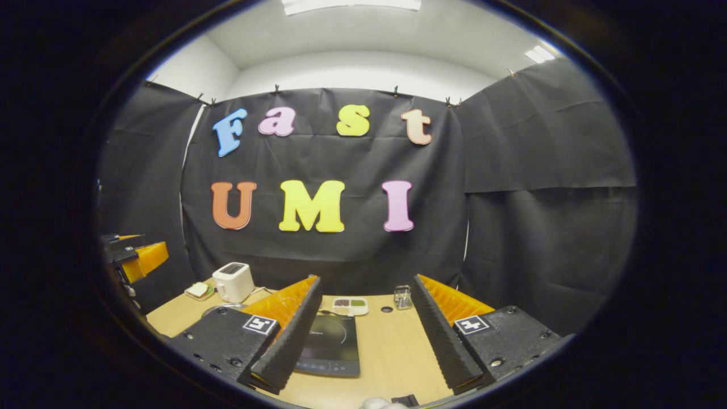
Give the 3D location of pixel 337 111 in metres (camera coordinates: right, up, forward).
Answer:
(-0.171, 0.701, 0.994)

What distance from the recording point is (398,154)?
1.003 m

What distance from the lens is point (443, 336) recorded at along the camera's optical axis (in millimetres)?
65

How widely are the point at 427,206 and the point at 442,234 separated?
0.211 metres

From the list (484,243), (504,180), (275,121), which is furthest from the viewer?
(275,121)

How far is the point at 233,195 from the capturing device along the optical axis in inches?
33.97

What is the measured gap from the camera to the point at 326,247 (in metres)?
0.937

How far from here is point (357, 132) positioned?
1003 millimetres

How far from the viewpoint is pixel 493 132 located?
2.420 ft

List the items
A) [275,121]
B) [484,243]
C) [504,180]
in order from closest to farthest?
[504,180], [484,243], [275,121]

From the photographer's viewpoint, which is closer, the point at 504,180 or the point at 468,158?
the point at 504,180

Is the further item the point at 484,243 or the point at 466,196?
the point at 466,196

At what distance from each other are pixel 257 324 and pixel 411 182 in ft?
3.297

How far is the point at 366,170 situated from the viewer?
982mm

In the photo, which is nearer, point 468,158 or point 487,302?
point 487,302

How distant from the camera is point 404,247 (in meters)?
0.979

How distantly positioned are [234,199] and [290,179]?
1.215 feet

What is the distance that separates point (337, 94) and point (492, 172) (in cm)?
110.7

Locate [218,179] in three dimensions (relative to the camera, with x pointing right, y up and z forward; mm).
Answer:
(-896, 204, 842)

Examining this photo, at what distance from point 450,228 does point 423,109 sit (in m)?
0.912

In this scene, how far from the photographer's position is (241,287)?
64.0 cm

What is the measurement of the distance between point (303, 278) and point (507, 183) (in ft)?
3.978

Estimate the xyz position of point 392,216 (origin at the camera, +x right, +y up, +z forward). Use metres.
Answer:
(0.146, -0.042, 0.968)
